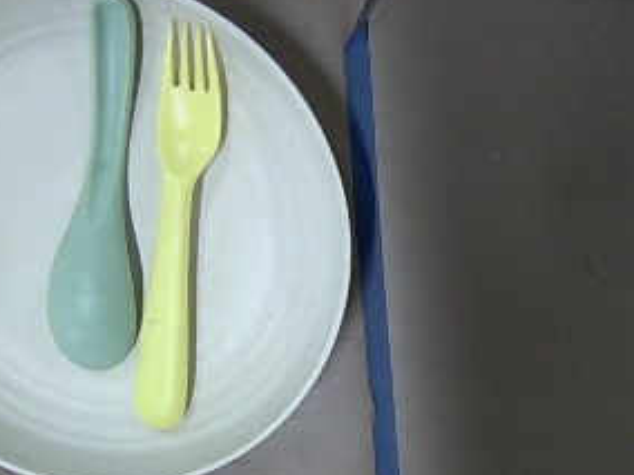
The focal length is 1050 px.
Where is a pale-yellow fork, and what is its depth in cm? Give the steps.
Position in the image: (177, 250)
Endpoints: (163, 429), (200, 25)
Size in pixels = √((200 − 163)² + (429 − 25)²) = 406 px
Actual size ≈ 16.3 cm
Distance = focal length × actual size / size in pixels = 1050 × 16.3 / 406 = 42.2 cm
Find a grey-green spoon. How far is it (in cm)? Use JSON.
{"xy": [97, 206], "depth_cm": 41.2}
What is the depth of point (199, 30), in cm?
38.8
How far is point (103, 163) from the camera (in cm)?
40.7
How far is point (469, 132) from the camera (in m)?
0.406
